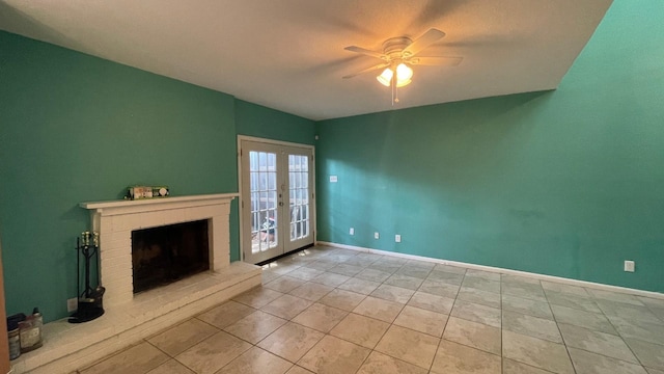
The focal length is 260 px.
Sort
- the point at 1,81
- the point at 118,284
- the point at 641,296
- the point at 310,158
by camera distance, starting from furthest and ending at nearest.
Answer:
the point at 310,158 > the point at 641,296 > the point at 118,284 > the point at 1,81

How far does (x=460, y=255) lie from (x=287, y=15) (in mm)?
3909

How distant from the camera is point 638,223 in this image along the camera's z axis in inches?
118

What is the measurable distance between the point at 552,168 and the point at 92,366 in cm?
518

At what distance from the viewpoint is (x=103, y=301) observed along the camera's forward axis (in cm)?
234

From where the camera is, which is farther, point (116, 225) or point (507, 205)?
point (507, 205)

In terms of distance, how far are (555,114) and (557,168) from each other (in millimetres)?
695

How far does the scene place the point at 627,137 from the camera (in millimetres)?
3000

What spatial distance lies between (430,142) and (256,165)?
9.16 ft

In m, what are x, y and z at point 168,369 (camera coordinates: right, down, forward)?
(-1.22, 1.36, 1.94)

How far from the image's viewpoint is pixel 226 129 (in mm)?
3539

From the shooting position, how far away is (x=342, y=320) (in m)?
2.56

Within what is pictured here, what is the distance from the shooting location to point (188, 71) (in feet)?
8.98

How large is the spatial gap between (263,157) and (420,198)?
267 centimetres

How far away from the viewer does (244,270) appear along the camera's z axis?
331 cm

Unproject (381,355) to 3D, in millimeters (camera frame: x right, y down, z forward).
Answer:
(392, 1341, 2057)

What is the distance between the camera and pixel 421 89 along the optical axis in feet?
11.1

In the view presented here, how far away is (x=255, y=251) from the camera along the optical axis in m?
4.08

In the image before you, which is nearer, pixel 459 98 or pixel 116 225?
pixel 116 225

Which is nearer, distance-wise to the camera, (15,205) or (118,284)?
(15,205)

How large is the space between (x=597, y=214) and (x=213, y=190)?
4.84 metres

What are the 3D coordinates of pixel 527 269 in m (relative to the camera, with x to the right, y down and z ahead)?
(2.71, 1.14, 3.58)

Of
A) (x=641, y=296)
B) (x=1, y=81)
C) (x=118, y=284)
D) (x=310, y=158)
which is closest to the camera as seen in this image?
(x=1, y=81)
